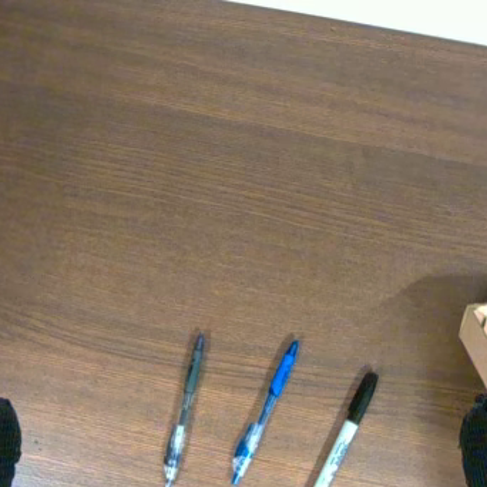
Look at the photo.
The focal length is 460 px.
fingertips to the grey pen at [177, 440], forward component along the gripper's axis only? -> 24.2 cm
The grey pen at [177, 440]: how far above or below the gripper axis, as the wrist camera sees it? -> down by 27.3 cm
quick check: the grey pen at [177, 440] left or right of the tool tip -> left
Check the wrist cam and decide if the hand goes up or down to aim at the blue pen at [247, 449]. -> down
